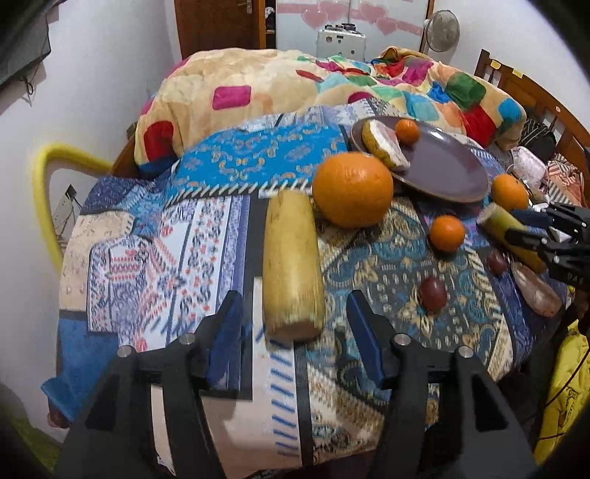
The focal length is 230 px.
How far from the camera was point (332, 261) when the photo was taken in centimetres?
17.0

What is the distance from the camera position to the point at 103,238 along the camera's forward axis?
0.923ft

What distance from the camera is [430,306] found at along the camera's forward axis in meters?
0.135

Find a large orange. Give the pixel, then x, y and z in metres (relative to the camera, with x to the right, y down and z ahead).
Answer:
[351, 190], at (0.039, -0.033, 0.153)

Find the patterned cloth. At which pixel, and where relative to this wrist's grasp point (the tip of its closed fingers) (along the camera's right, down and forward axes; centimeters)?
[166, 240], offset (-11.7, -3.2, 5.2)

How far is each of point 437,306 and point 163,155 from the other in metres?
0.616

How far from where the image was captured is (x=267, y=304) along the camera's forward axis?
122 mm

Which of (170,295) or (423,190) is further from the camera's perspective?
(423,190)

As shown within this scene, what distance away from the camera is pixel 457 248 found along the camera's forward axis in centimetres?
17.3

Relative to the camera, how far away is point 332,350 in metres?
0.129

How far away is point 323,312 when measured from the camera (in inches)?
4.78

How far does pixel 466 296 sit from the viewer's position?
0.144 m

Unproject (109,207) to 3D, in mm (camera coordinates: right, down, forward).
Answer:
(-354, -56, 321)

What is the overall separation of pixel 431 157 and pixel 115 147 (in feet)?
5.288

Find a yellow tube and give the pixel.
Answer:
(41, 184)

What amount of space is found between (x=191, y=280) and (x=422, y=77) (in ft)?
3.287

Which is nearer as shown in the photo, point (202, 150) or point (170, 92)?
point (202, 150)

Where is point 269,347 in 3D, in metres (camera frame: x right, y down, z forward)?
(-0.016, 0.069, 0.130)

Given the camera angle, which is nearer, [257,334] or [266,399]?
[266,399]

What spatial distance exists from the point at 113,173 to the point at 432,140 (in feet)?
2.121
